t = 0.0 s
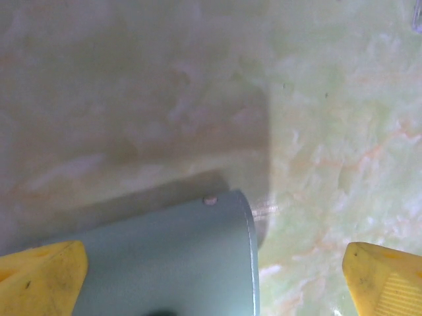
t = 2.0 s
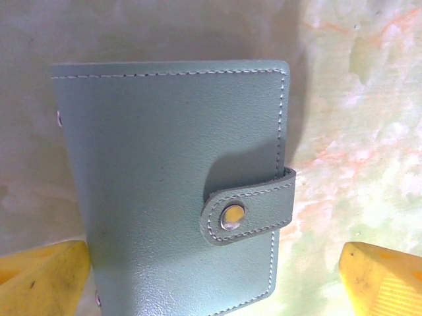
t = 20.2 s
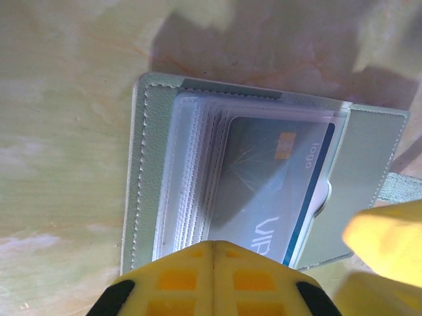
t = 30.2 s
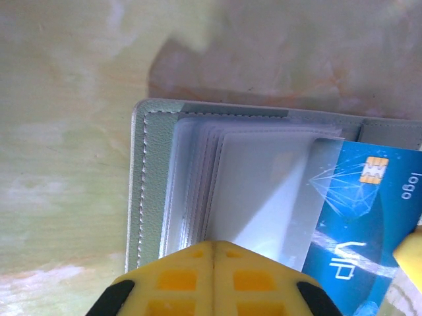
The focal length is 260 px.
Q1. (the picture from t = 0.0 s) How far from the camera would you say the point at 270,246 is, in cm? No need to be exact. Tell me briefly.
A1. Roughly 15 cm from the viewpoint.

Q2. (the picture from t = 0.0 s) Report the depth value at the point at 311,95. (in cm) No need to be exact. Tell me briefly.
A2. Around 14 cm.

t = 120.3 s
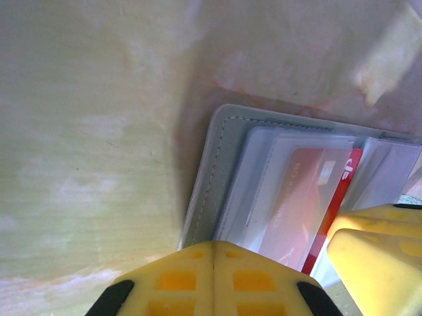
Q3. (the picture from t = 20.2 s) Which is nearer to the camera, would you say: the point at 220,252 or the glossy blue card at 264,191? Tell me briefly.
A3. Closer: the point at 220,252

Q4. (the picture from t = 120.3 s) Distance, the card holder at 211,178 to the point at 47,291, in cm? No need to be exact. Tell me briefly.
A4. About 6 cm.

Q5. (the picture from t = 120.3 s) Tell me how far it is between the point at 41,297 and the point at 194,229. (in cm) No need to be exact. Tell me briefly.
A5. Close to 5 cm.

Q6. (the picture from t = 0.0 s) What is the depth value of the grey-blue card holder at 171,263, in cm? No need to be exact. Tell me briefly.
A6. 10 cm.

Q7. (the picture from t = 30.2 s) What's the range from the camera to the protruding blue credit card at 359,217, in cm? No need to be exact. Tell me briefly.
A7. 10 cm.

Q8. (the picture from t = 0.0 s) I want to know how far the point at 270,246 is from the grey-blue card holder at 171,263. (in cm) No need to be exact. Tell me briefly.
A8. Somewhere around 7 cm.

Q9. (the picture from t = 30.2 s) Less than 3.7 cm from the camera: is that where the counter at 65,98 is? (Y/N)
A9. N

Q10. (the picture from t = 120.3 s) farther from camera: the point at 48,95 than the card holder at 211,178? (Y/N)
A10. N

